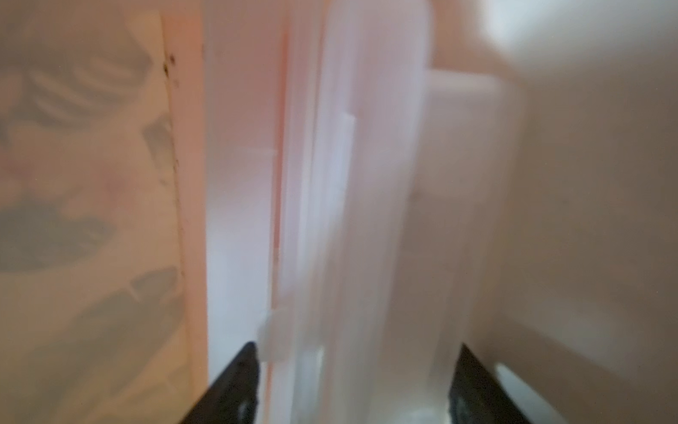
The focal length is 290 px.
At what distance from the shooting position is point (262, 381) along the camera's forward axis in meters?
0.10

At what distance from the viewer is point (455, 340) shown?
0.282 feet

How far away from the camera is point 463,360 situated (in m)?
0.09

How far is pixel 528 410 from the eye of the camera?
83mm

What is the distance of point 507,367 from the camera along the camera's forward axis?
86mm

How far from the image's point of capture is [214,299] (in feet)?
0.33

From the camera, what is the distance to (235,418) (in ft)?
0.27

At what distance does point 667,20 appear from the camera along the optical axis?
0.04 m

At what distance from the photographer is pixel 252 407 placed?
9.3cm
